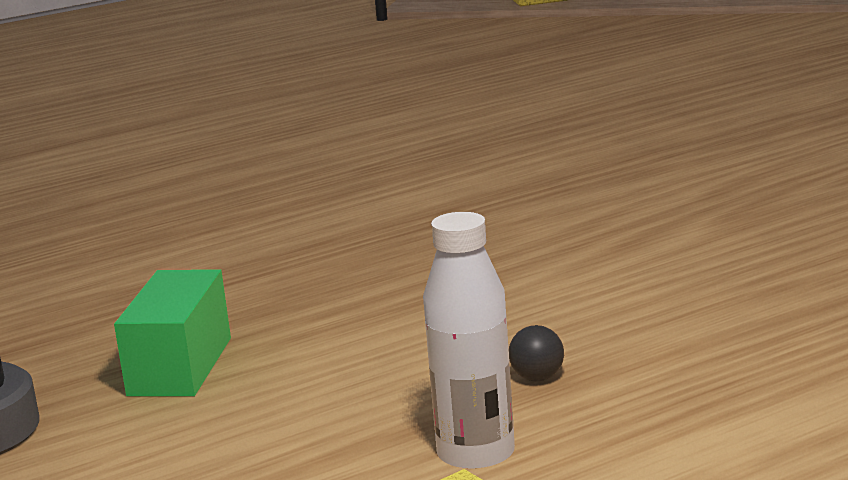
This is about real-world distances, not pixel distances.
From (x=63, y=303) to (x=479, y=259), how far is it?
44.1cm

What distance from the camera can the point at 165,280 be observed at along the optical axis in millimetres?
1045

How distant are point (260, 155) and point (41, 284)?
0.32 metres

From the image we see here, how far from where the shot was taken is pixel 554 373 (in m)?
0.97

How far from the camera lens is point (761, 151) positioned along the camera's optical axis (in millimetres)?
1359

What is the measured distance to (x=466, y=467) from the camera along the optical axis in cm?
88.3

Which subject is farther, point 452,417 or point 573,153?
point 573,153

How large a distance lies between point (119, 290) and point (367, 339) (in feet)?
0.76

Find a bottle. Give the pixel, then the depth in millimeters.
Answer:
[467,346], 853 millimeters

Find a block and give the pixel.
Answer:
(173,333)

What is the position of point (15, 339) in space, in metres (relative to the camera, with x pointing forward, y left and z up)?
(1.106, 0.299, -0.073)

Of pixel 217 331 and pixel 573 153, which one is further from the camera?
pixel 573 153

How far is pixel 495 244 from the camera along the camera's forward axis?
1.20m

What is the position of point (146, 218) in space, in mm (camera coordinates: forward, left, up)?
(1325, 243, 19)

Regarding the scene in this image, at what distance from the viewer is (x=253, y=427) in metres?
0.95

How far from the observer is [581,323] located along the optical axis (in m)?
1.05

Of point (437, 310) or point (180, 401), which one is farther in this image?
point (180, 401)

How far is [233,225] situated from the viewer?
1.29 metres

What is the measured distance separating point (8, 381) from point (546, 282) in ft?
1.30
